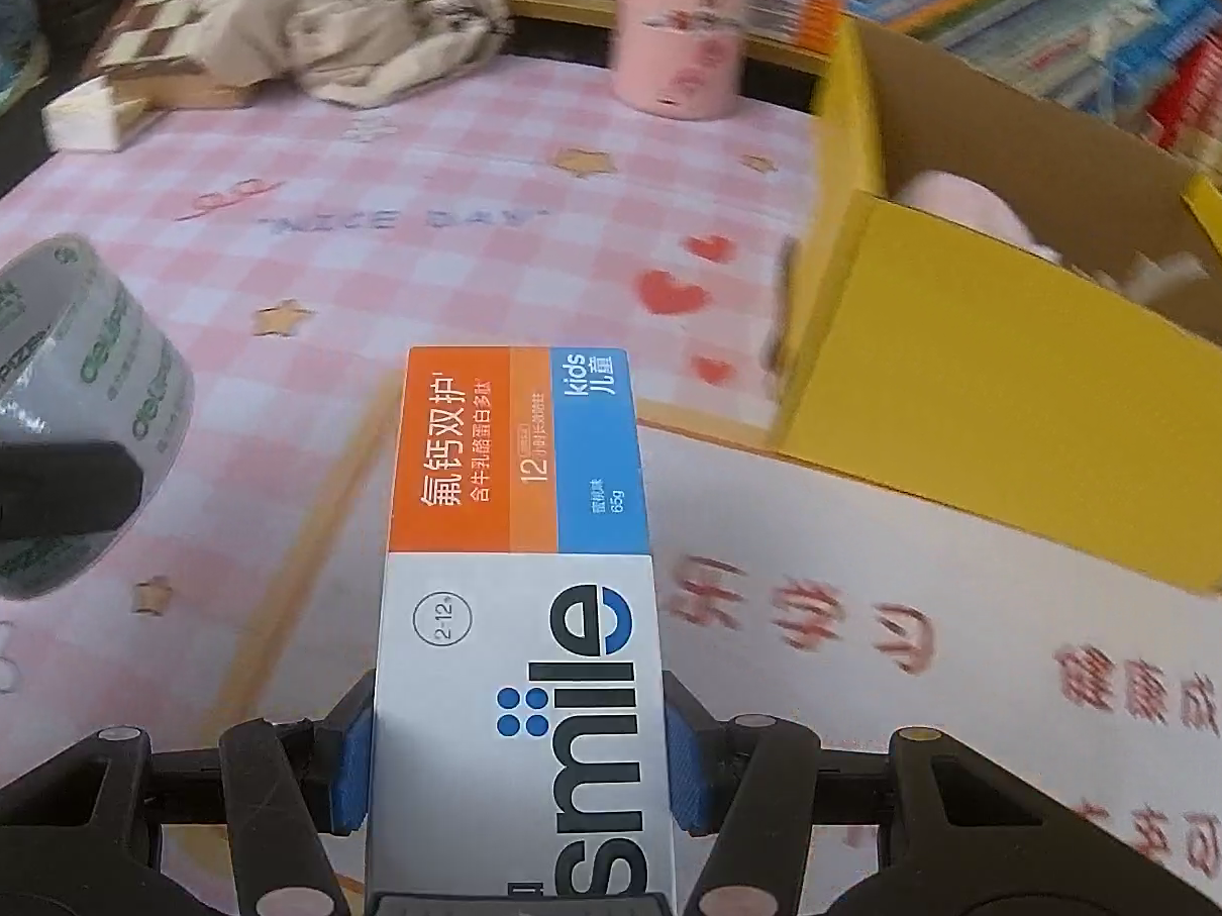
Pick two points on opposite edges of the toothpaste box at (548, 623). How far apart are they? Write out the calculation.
Physical span ~ 4.6 cm
Opposite edges: (382, 617), (656, 627)
Span in pixels = sqrt((656 - 382)**2 + (627 - 617)**2) = 274 px
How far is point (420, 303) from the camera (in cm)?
32.9
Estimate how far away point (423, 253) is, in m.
0.351
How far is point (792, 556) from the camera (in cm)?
25.5
